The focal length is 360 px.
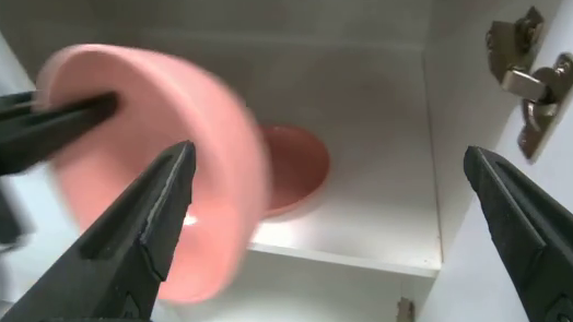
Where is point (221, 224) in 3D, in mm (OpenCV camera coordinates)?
(-40, 40, 227)

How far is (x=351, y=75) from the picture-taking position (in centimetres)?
66.1

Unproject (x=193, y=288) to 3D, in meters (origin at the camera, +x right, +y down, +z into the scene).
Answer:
(-0.059, 0.081, 0.229)

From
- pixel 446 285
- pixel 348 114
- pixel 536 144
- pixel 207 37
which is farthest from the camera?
pixel 207 37

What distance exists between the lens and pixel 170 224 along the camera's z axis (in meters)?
0.099

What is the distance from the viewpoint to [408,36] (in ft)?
2.256

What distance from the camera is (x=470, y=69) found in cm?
35.7

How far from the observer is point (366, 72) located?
663 mm

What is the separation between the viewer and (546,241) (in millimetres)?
79

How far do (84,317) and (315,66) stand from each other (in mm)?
674

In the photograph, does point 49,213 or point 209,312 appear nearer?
point 49,213

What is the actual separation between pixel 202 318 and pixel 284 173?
339 mm

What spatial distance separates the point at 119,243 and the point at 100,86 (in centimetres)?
18.9

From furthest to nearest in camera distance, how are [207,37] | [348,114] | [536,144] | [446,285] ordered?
[207,37] > [348,114] > [446,285] > [536,144]

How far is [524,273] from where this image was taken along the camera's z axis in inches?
3.39

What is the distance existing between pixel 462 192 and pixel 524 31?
0.177 meters

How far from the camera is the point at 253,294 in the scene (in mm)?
661

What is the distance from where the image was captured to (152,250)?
3.43 inches

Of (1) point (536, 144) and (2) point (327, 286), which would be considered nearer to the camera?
(1) point (536, 144)

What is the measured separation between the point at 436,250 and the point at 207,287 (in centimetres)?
27.6

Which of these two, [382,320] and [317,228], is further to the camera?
[382,320]

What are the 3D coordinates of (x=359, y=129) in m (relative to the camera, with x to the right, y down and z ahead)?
(0.113, -0.049, 0.547)

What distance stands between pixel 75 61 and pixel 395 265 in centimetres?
34.6
